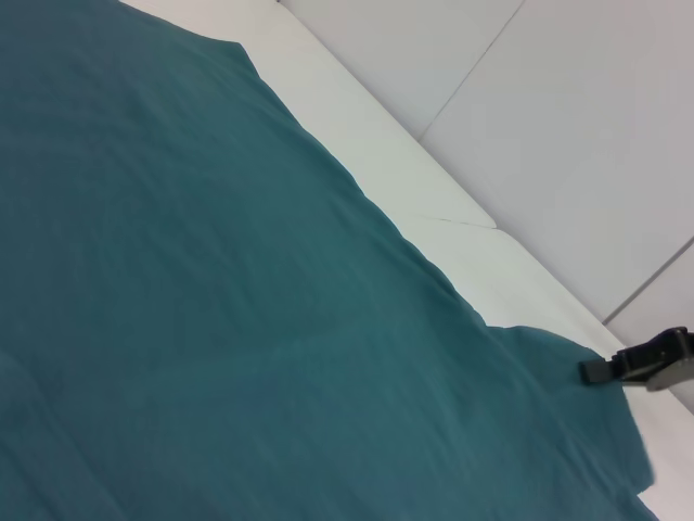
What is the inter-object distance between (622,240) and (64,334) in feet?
2.27

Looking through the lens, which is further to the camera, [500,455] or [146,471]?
[500,455]

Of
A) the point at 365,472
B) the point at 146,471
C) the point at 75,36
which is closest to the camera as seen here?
the point at 146,471

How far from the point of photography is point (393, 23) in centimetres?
101.2

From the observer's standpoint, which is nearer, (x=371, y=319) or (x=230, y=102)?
(x=371, y=319)

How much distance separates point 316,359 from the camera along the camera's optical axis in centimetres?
38.7

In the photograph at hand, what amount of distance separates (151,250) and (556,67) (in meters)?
0.65

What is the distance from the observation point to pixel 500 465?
418 millimetres

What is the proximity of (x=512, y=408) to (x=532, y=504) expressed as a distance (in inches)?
3.29

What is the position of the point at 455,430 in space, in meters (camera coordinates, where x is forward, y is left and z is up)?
(0.419, -0.074, -0.105)

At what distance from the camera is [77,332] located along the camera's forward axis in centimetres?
29.4

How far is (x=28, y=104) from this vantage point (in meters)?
0.41

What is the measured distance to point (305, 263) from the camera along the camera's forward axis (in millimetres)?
472

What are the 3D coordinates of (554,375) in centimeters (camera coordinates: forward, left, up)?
(56.2, -18.2, -9.3)

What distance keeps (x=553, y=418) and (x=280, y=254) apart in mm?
236

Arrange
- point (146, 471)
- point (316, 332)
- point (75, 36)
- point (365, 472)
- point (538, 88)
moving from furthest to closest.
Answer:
1. point (538, 88)
2. point (75, 36)
3. point (316, 332)
4. point (365, 472)
5. point (146, 471)

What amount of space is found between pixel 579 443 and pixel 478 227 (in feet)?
1.25

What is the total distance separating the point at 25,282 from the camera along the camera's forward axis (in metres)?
0.30

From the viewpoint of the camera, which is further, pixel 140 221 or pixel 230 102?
pixel 230 102

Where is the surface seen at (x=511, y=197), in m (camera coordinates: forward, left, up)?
(0.895, -0.232, 0.092)

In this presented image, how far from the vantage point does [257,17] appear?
3.131 feet

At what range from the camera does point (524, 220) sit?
884 mm

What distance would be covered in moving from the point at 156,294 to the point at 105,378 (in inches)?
2.81
